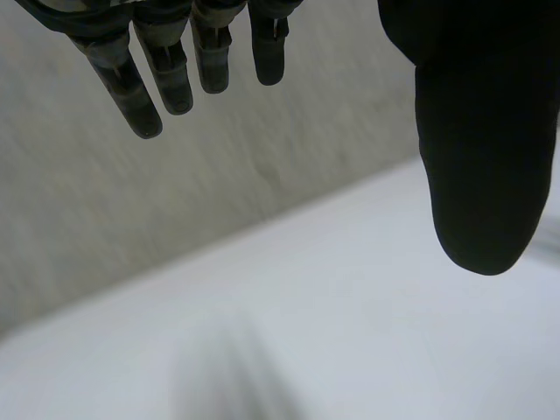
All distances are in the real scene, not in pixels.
Prompt: Kindly provide the distance between the spot at <15, 258> and the spot at <378, 327>. Answer in a sentence.
Response: The Euclidean distance from the spot at <15, 258> to the spot at <378, 327> measures 61.9 centimeters.

Prompt: Which one is farther, camera-wise: the spot at <469, 348> or the spot at <248, 48>? Answer in a sentence.
Response: Between the spot at <469, 348> and the spot at <248, 48>, the one lying at greater depth is the spot at <248, 48>.

Prompt: What's the range from the camera to the spot at <167, 248>? Answer in a sentence.
Response: In camera coordinates, the spot at <167, 248> has a depth of 68.9 centimeters.

Prompt: What depth would a depth sensor at the camera report for the spot at <187, 348>? Answer in a sentence.
Response: The distance from the camera to the spot at <187, 348> is 38.7 centimeters.

